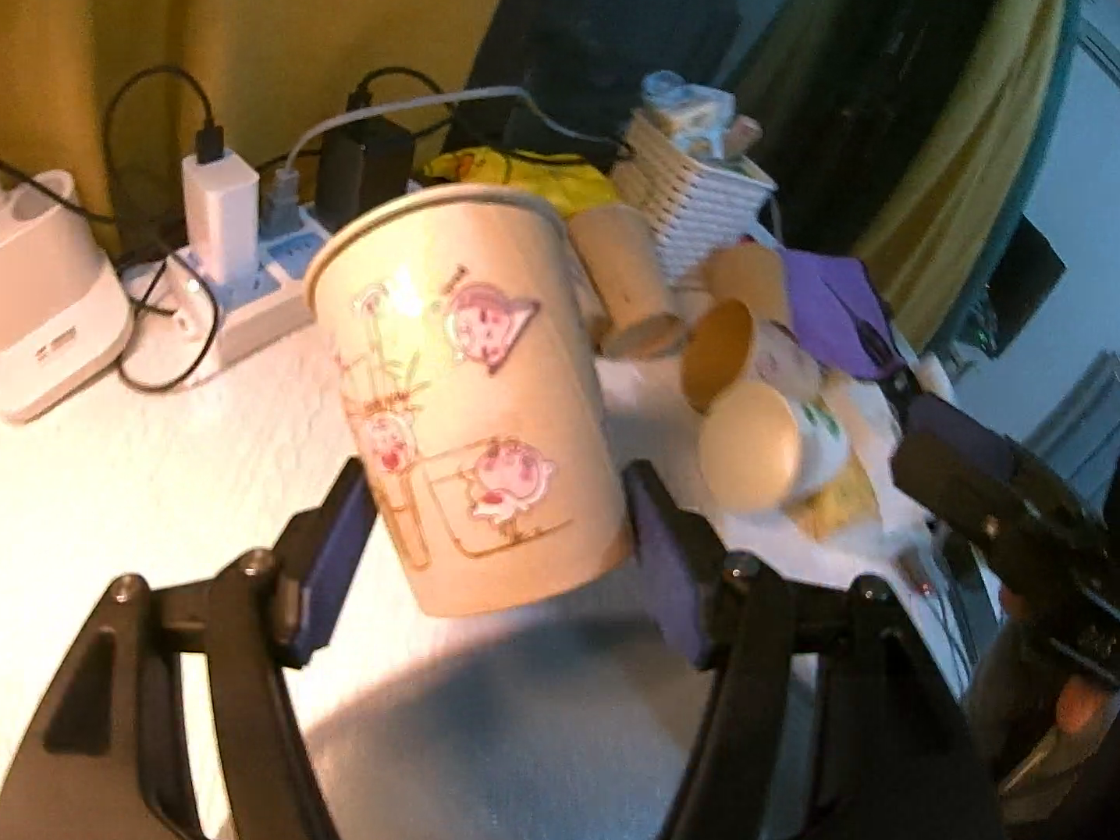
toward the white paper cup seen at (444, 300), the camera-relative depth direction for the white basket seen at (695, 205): closer
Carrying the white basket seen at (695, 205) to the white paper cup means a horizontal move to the left in the frame.
